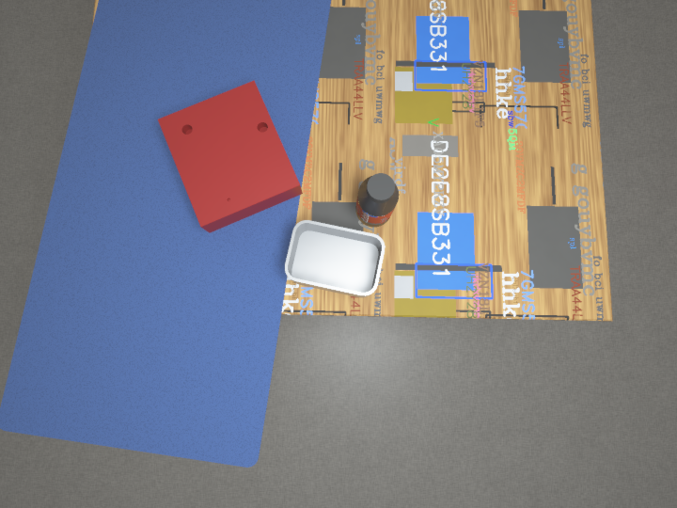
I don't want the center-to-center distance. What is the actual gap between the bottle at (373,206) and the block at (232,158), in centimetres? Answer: 7.1 centimetres
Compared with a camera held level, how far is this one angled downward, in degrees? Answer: 82 deg
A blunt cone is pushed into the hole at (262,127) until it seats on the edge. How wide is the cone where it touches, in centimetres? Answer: 1.3 centimetres
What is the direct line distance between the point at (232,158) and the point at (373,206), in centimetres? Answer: 18.7 centimetres
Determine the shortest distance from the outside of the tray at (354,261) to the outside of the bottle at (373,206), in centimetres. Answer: 1.8 centimetres
